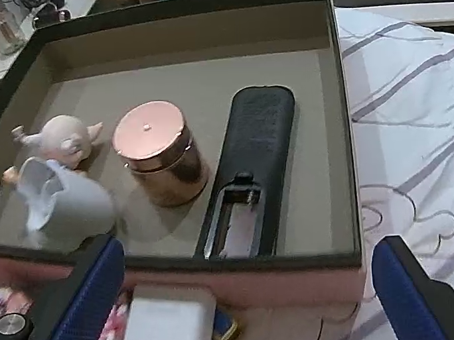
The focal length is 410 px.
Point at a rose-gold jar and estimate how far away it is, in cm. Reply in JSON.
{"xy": [152, 135], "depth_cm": 21.7}
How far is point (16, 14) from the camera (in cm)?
109.6
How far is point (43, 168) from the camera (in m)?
0.222
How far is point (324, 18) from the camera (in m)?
0.308
